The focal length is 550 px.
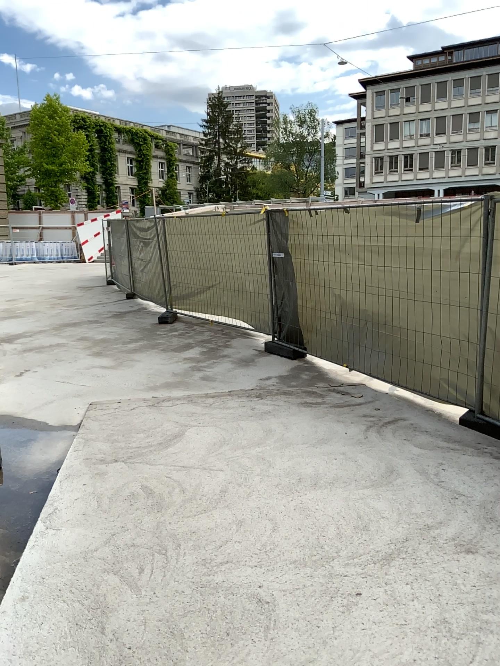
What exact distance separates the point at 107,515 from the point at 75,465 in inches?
35.1

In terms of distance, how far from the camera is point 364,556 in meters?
2.67

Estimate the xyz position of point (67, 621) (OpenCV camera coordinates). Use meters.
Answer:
(-0.74, 1.17, 2.23)

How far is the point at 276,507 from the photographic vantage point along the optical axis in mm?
3211

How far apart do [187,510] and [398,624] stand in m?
1.39

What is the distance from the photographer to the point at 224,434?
455 centimetres

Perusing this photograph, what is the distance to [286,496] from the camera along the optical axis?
335 centimetres

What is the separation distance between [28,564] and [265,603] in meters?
1.18

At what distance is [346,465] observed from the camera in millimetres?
3822

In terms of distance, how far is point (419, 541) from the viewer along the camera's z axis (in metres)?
2.81

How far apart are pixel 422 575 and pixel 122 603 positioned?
4.36ft

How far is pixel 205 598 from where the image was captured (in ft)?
7.75

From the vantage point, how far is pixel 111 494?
345 centimetres

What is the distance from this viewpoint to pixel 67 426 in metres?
4.81

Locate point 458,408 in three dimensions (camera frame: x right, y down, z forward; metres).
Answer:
(1.87, 0.70, 4.99)

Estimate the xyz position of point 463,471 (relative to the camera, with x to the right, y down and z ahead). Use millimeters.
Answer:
(1406, 927, 3672)
